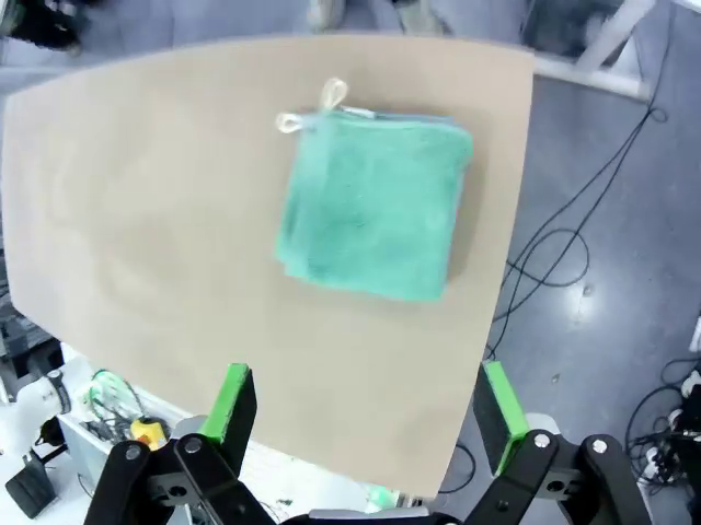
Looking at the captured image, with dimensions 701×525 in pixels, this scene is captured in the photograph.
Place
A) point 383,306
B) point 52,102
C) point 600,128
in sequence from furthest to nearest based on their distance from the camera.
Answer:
point 600,128 > point 52,102 > point 383,306

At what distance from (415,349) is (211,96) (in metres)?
0.427

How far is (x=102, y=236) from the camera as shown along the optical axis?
2.035 ft

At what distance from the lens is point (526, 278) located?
4.136 feet

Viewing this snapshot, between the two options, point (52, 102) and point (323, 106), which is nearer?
point (323, 106)

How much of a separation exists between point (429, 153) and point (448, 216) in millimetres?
64

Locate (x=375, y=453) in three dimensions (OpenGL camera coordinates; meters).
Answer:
(0.032, -0.261, -0.532)

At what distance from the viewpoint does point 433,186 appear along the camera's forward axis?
0.381 m

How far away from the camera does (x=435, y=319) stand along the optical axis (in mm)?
458

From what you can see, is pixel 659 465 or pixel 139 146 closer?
pixel 139 146

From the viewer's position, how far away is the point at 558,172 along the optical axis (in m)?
1.146

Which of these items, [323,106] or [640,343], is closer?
[323,106]

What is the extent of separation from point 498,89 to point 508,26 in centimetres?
97.8

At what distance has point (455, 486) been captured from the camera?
58.81 inches

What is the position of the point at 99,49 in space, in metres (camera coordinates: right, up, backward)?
(-1.413, 1.240, -1.637)

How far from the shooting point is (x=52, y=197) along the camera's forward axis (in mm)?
661

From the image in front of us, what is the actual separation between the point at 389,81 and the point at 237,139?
0.210m

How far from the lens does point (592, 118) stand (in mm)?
1060

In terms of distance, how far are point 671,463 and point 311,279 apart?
1.677 m

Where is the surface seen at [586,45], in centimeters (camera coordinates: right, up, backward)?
(71.9, 70.0, -93.1)

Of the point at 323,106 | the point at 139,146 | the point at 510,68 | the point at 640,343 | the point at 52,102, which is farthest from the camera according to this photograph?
the point at 640,343

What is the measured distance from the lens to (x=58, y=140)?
61.9cm

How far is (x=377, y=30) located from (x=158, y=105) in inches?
38.38
